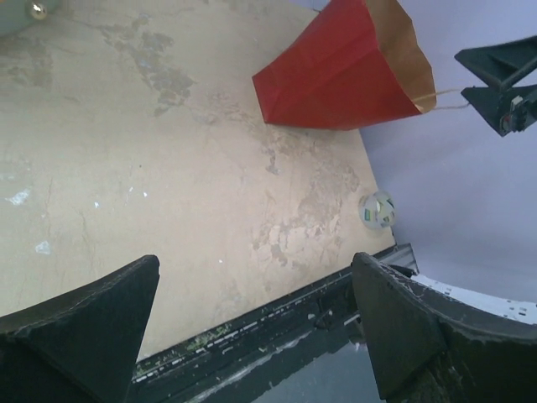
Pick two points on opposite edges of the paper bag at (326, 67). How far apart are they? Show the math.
True size: about 35.1 cm
Opposite edges: (254, 84), (418, 47)
Size in the image = sqrt((418 - 254)^2 + (84 - 47)^2) = 168 px
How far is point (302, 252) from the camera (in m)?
0.67
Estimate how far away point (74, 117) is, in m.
0.47
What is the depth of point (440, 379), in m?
0.07
